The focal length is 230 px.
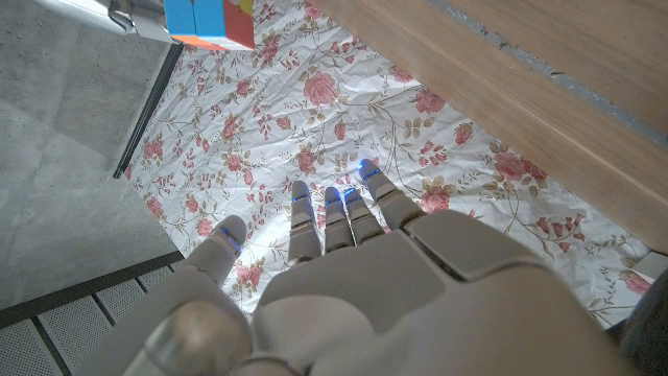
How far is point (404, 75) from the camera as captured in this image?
539 mm

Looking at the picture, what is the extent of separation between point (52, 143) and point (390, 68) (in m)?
1.129

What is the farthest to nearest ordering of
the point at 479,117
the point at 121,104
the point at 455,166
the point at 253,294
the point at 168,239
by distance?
the point at 168,239
the point at 121,104
the point at 253,294
the point at 455,166
the point at 479,117

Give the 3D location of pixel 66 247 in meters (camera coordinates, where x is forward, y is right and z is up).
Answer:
(1.076, -1.206, -0.227)

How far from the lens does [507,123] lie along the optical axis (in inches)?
15.60

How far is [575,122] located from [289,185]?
54.9cm

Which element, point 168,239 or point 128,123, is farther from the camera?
point 168,239

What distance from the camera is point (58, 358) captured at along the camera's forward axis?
1.043m

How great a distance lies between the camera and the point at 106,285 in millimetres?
1314

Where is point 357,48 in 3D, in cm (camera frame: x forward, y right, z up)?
(57.5, 7.1, 32.7)

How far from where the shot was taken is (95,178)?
38.21 inches

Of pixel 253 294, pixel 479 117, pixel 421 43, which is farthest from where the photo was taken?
pixel 253 294

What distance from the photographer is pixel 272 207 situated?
2.190 ft

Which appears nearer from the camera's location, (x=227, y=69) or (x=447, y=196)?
(x=447, y=196)

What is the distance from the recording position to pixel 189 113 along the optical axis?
812 millimetres

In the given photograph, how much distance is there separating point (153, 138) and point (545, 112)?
1124 mm

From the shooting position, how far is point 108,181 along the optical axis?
1.017m

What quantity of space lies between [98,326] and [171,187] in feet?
3.097

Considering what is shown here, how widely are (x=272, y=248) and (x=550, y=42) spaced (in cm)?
65.0

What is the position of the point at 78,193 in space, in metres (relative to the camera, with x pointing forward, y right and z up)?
(0.968, -1.034, -0.002)

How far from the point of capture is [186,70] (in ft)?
2.688

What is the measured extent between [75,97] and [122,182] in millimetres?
396

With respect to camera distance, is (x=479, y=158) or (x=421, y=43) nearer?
(x=421, y=43)
